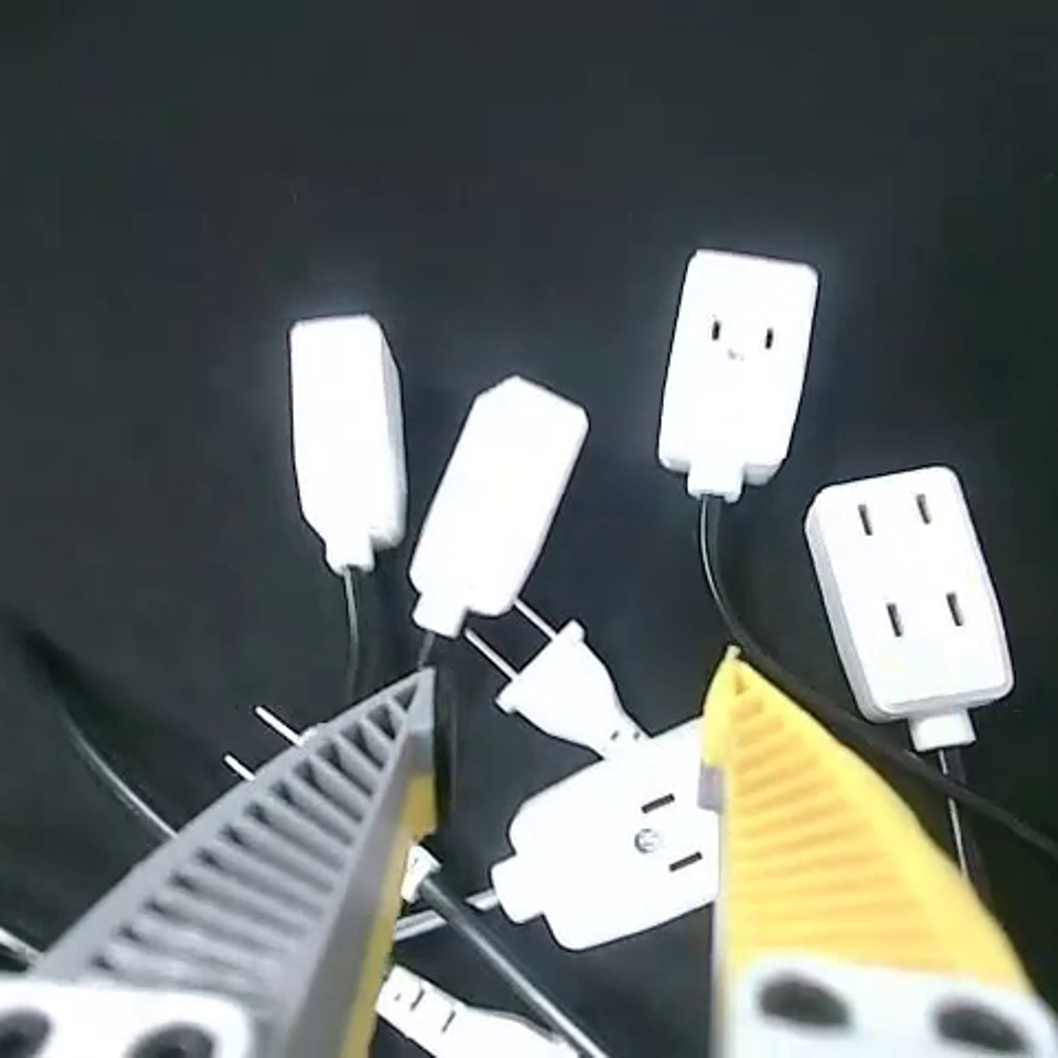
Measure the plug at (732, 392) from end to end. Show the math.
Actual size ≈ 5.3 cm
Edges: (715, 495), (755, 256)
Apparent size = √((755 − 715)² + (495 − 256)²) = 242 px
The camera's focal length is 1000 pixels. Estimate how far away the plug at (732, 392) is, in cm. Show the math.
Depth = focal length × actual size ÷ apparent size = 1000 × 5.3 ÷ 242 = 21.9 cm
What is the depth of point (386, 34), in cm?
26.6
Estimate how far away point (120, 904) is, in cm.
8.4
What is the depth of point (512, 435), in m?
0.21
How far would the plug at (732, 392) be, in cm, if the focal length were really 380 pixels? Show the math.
Depth = focal length × actual size ÷ apparent size = 380 × 5.3 ÷ 242 = 8.3 cm
